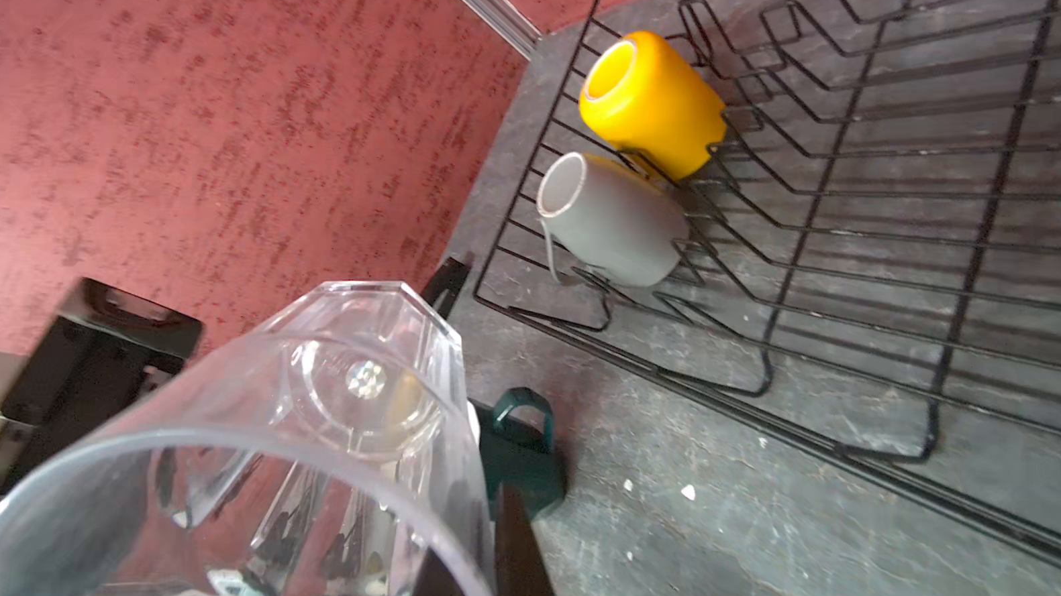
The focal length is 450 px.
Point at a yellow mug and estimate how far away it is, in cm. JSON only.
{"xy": [649, 105], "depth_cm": 34.2}
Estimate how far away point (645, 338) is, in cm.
38.8
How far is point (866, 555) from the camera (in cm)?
23.4
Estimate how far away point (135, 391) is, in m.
0.255
